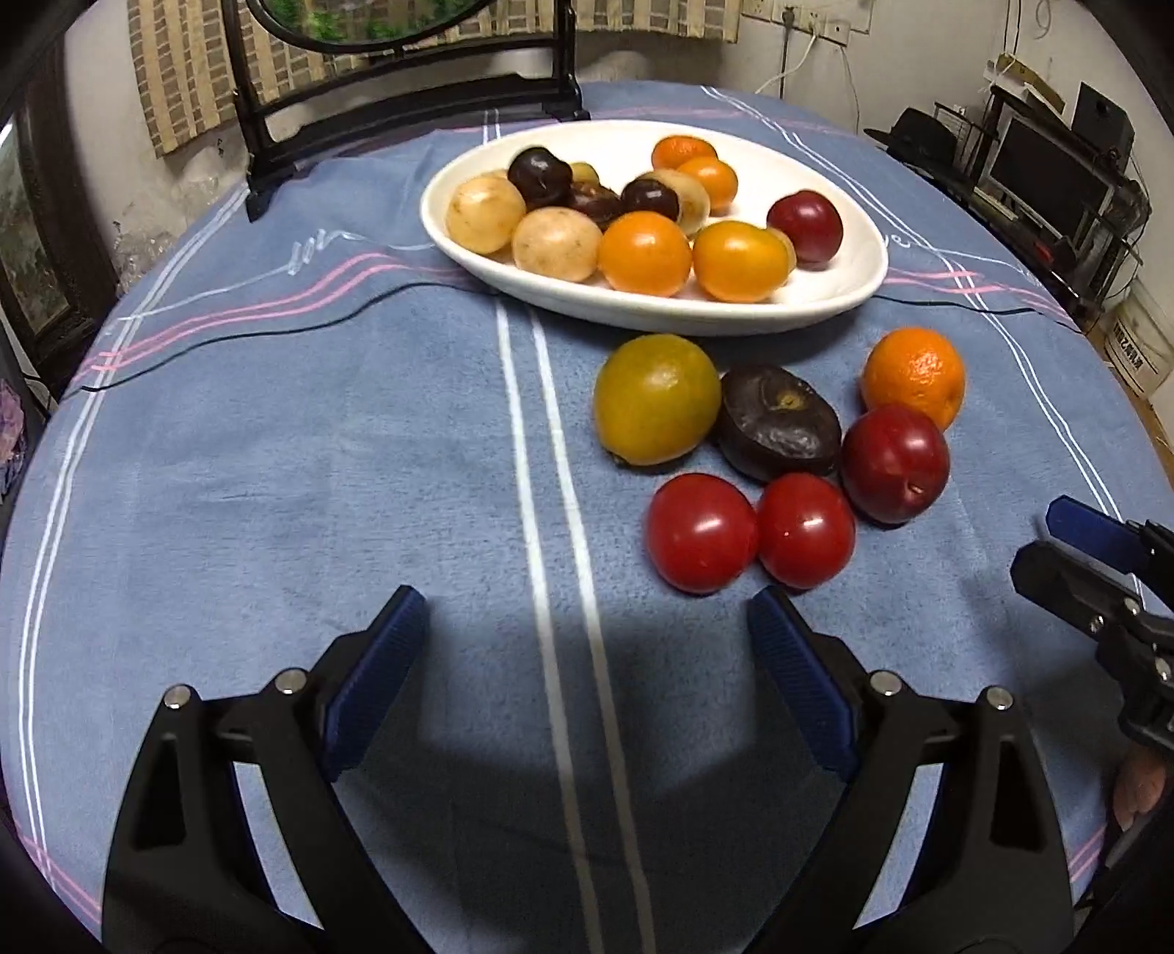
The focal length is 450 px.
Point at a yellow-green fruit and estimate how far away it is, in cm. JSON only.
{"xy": [658, 392], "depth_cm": 12.5}
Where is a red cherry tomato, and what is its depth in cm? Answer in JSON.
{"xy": [703, 525], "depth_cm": 10.7}
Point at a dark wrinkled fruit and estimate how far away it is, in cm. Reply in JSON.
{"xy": [772, 428], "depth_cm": 12.9}
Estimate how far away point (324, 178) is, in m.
0.318
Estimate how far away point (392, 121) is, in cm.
33.4
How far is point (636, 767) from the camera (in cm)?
9.6
